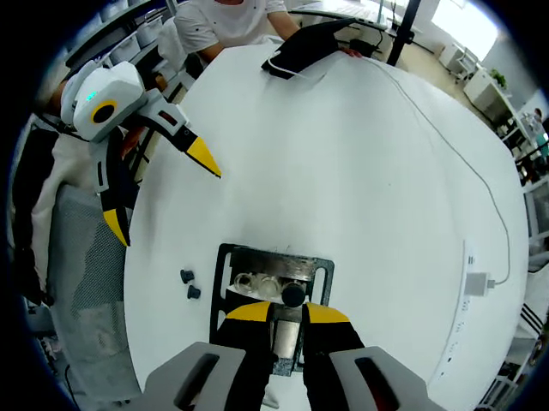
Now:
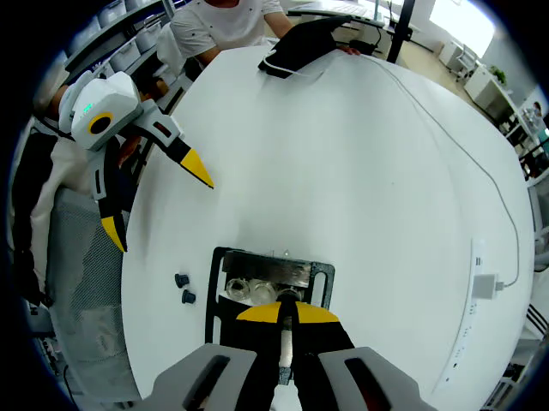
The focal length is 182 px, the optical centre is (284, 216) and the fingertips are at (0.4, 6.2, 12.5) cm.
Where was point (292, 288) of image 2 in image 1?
[295, 281]
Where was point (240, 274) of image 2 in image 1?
[247, 269]
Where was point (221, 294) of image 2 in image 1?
[229, 288]
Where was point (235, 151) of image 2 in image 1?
[239, 147]
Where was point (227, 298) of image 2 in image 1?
[235, 292]
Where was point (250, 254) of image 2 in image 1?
[254, 250]
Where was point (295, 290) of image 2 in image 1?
[299, 283]
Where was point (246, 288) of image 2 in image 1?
[253, 282]
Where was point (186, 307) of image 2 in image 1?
[191, 303]
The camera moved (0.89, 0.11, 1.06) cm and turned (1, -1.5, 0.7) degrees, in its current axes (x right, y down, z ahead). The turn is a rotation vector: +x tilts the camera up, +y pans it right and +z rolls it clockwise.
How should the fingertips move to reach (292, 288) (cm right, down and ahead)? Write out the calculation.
In image 1: (295, 281)
Lens distortion: small
With the camera's turn undone = (295, 281) rotated by (-1, 1.5, -0.7) degrees = (301, 285)
Shift in x = 301 − 292 = 9 px, too small to triangulate
Depth ≈ 14.7 cm
Right of the camera ≈ 0.7 cm
Down from the camera ≈ 6.1 cm
Offset = (right, down, depth) − fingertips = (0.7, 6.1, 14.7) − (0.4, 6.2, 12.5) = (0.3, -0.1, 2.2) cm
Between the fingers? no
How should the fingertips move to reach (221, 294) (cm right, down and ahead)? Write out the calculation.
In image 1: (229, 288)
Lens distortion: too large to triangulate
Depth ≈ 14.7 cm
Right of the camera ≈ -5.7 cm
Down from the camera ≈ 7.0 cm
Offset = (right, down, depth) − fingertips = (-5.7, 7.0, 14.7) − (0.4, 6.2, 12.5) = (-6.1, 0.8, 2.2) cm
Between the fingers? no
